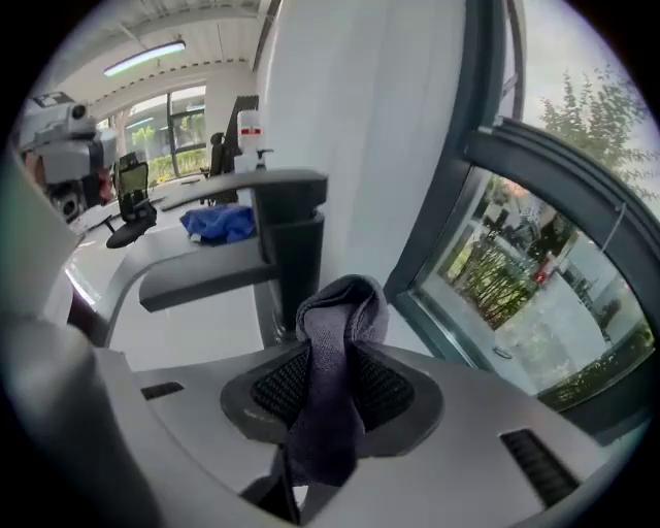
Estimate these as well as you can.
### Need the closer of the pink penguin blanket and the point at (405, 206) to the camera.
Not in the image.

### Where in the image can you see a grey-purple cloth?
(340, 309)

### Where along the depth axis is the point at (453, 220), counting from the camera? No need to be exact.
About 17 inches.

